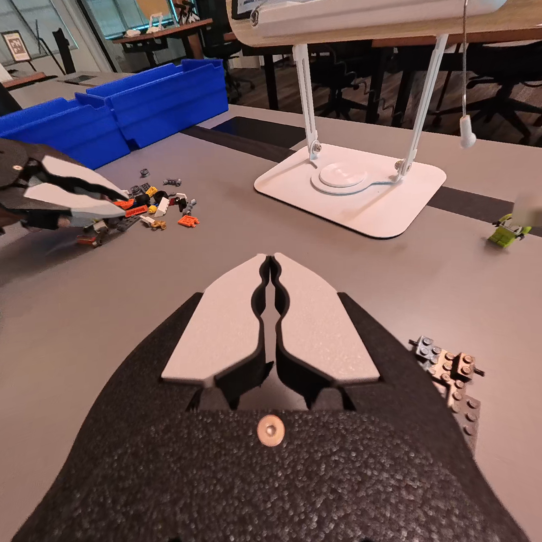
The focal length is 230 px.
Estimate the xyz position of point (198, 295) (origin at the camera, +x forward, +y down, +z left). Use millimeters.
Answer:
(95, 10, 30)

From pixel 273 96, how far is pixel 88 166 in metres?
2.273

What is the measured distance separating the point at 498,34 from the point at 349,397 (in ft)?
5.016

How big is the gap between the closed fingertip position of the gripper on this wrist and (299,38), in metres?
0.237

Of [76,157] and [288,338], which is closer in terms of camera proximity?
[288,338]

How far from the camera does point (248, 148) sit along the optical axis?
446 millimetres

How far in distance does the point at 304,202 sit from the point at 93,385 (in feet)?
0.952

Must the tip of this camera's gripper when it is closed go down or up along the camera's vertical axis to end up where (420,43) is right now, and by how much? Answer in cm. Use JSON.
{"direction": "up", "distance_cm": 105.0}

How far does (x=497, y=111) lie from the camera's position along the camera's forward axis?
1546mm

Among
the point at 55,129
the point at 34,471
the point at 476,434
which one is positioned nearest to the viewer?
the point at 476,434

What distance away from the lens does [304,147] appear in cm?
40.3

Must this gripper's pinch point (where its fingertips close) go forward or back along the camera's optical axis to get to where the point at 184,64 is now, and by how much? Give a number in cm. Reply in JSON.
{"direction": "forward", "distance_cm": 50.9}

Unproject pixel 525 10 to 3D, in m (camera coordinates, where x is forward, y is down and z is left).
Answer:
(0.137, -0.157, -0.153)

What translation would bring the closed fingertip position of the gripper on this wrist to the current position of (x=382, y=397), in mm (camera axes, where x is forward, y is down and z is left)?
(-85, 41, -29)

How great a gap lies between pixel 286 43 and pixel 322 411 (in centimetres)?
33.1

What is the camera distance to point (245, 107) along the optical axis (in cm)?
62.0

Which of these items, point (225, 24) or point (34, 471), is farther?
point (225, 24)

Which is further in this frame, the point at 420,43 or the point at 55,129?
the point at 420,43

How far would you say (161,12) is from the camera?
2.330m

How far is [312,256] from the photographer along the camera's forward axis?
24.4 cm

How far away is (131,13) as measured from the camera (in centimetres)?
469.0

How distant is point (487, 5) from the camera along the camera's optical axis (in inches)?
5.48

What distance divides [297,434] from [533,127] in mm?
2670

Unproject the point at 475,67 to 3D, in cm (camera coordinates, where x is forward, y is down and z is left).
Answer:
(128.1, -114.5, -115.2)

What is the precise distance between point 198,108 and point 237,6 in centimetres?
36.2

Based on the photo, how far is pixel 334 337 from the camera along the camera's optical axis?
76 millimetres

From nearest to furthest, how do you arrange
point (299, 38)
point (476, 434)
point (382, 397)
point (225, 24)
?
1. point (382, 397)
2. point (476, 434)
3. point (299, 38)
4. point (225, 24)
